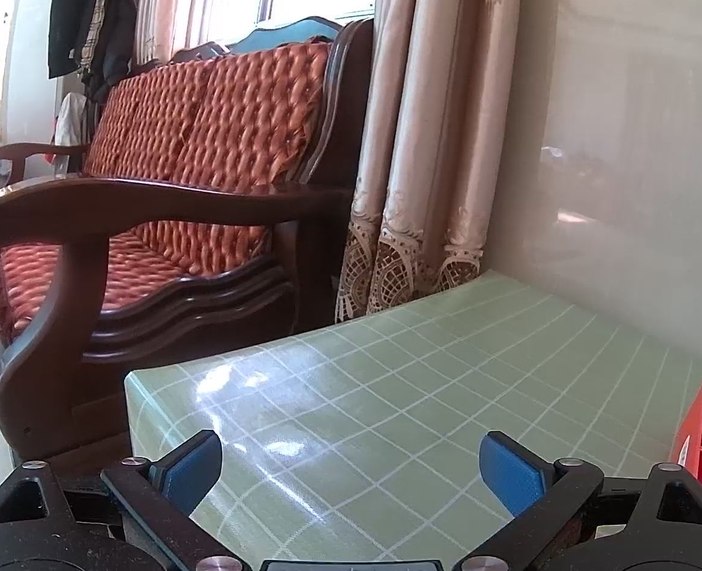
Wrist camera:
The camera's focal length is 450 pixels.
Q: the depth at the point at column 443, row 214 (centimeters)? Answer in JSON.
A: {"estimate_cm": 67.6}
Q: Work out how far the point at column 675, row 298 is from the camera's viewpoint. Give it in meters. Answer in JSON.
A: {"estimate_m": 0.503}
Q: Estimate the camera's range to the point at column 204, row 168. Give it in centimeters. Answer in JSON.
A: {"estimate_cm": 94.4}
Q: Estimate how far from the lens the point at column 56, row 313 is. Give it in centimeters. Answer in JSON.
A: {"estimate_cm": 47.5}
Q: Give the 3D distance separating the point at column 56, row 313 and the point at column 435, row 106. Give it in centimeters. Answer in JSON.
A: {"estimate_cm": 57.3}
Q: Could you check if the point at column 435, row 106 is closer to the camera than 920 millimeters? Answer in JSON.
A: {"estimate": true}
